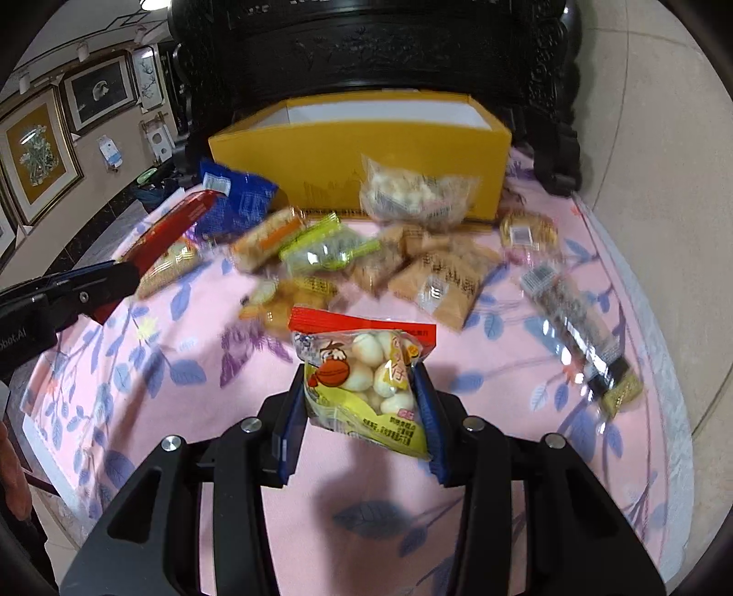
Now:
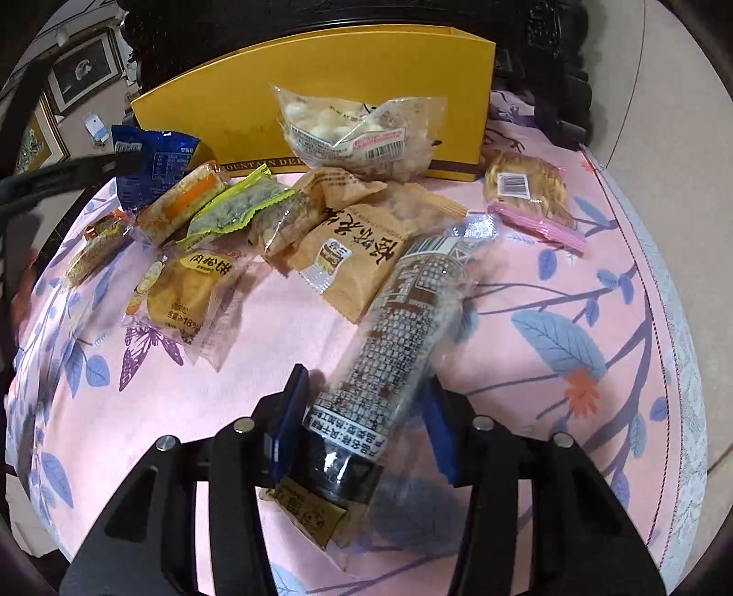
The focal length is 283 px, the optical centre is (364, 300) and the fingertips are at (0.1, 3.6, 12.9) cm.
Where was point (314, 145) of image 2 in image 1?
[395, 207]
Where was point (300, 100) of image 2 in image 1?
[379, 169]
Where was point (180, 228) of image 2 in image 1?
[270, 258]
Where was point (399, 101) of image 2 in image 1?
[451, 179]
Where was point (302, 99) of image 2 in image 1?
[380, 168]
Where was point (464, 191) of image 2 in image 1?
[488, 240]
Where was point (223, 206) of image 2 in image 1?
[318, 245]
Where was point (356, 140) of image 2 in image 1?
[423, 205]
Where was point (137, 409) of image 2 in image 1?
[245, 400]
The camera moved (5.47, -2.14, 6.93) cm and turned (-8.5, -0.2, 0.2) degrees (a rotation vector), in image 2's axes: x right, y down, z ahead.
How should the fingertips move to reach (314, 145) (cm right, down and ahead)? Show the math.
In image 1: (395, 207)
Lens distortion: too large to triangulate
Depth: about 14.6 cm
Right of the camera: about -2.9 cm
Down from the camera: about -9.1 cm
From the fingertips = (right, down, depth) - fingertips = (-2.9, -9.1, 14.6) - (0.1, 3.6, 12.9) = (-3.0, -12.7, 1.7) cm
Would closing now pinch that exact spot? no
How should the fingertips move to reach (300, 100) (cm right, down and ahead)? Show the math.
In image 1: (379, 169)
Lens distortion: too large to triangulate
Depth: about 13.3 cm
Right of the camera: about -3.7 cm
Down from the camera: about -11.8 cm
From the fingertips = (right, down, depth) - fingertips = (-3.7, -11.8, 13.3) - (0.1, 3.6, 12.9) = (-3.8, -15.4, 0.4) cm
Would closing now pinch that exact spot? no
